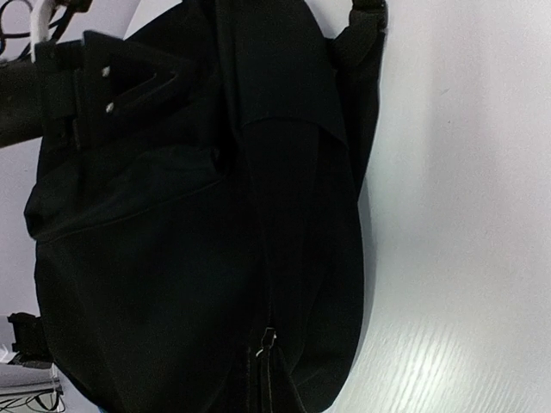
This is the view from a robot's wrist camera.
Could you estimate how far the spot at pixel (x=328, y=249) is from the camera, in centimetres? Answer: around 18.4 centimetres
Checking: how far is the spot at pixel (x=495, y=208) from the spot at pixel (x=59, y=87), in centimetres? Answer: around 26.8 centimetres
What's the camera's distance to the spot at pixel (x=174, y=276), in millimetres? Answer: around 201 millimetres
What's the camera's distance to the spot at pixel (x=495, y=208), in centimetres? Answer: around 15.0 centimetres
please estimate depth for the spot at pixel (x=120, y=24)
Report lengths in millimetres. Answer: around 535 millimetres
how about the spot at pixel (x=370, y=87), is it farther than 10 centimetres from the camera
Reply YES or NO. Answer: YES
